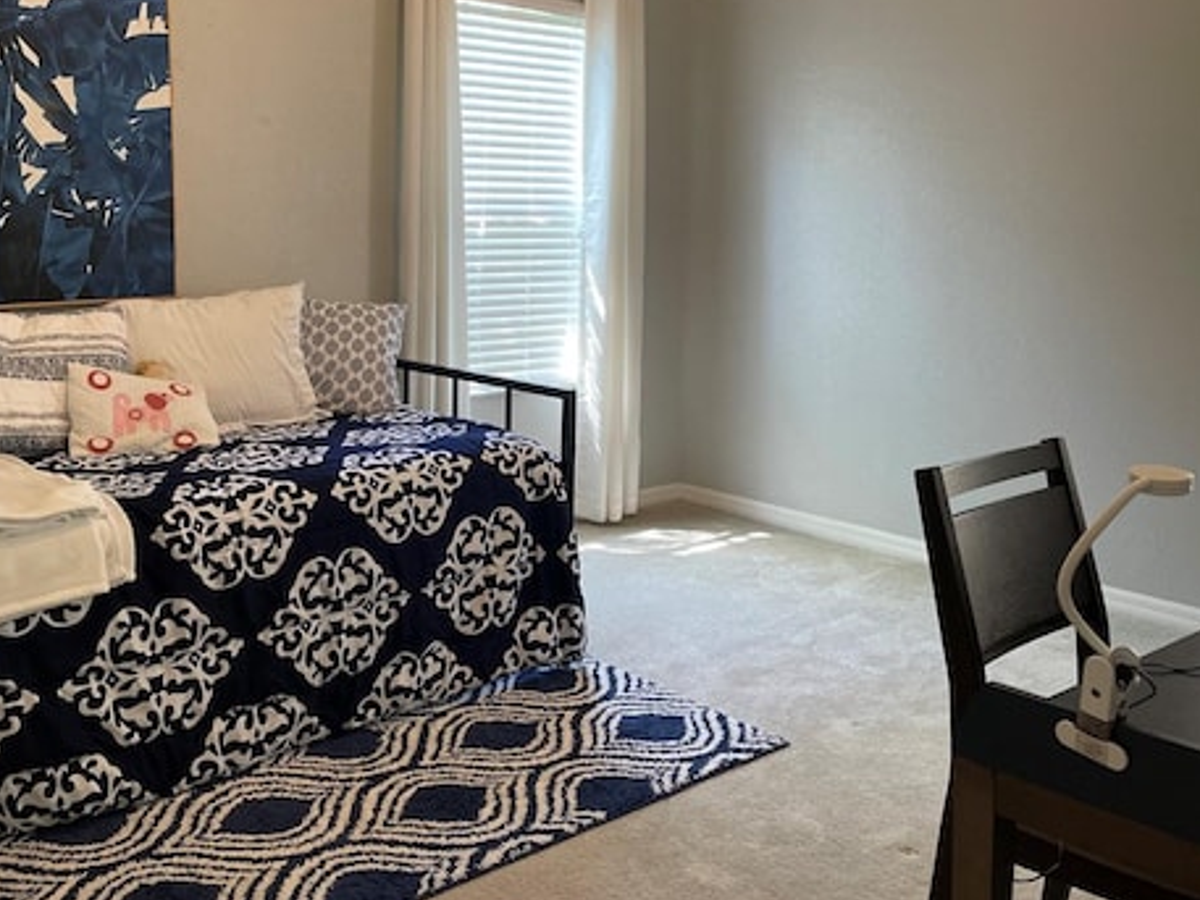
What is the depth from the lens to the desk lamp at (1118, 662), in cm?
111.4
